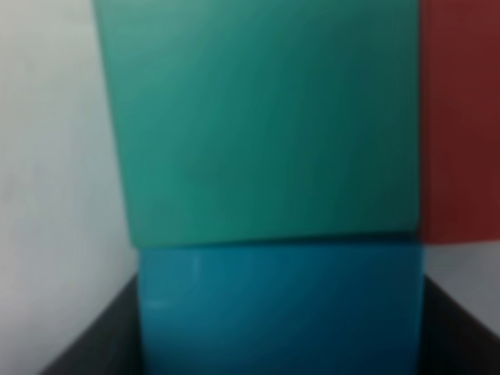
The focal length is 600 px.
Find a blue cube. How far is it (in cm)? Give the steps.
Location: (281, 306)
Edges: (139, 307), (420, 307)
Size in pixels = 420 - 139 = 281 px
Actual size ~ 4.4 cm
Distance = focal length * actual size / size in pixels = 600 * 4.4 / 281 = 9.4 cm
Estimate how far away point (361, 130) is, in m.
0.085
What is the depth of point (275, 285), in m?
0.092
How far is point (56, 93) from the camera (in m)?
0.114
